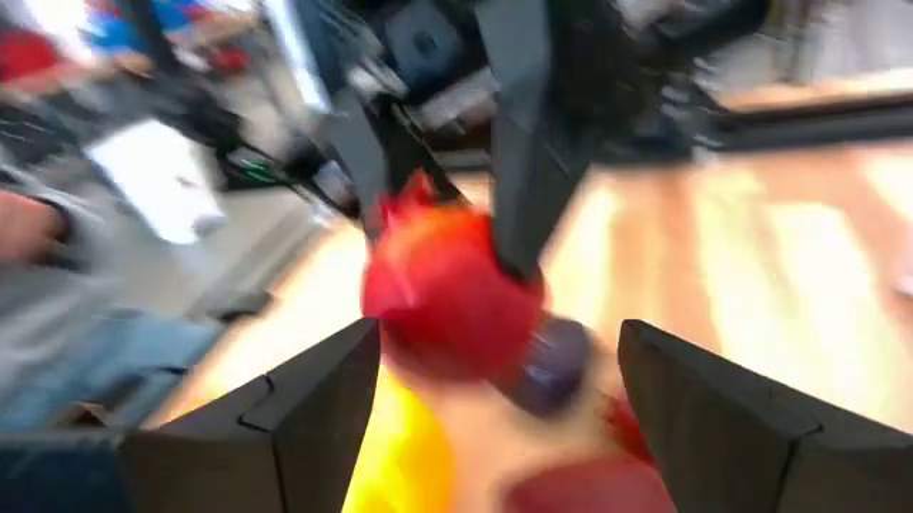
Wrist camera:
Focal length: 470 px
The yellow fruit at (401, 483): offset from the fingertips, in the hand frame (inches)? left by 1.4, down by 4.1 and forward by 2.2
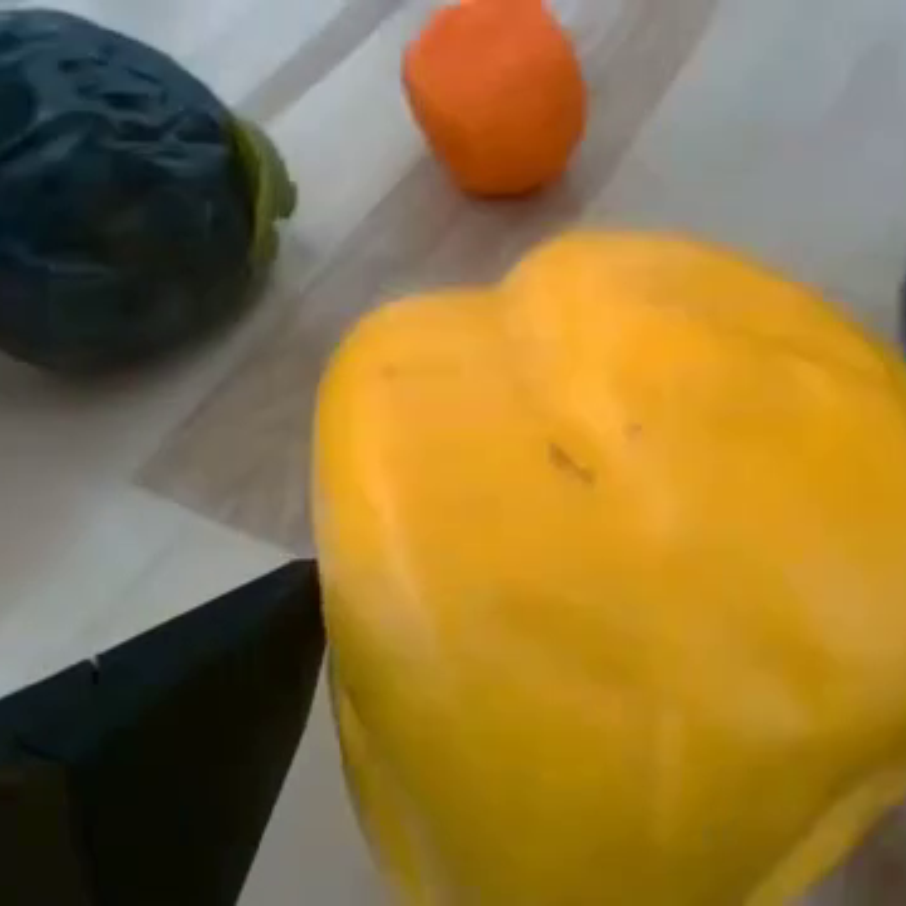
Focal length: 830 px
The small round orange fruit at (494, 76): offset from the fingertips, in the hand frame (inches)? left by 0.8, up by 2.7 and forward by 3.5
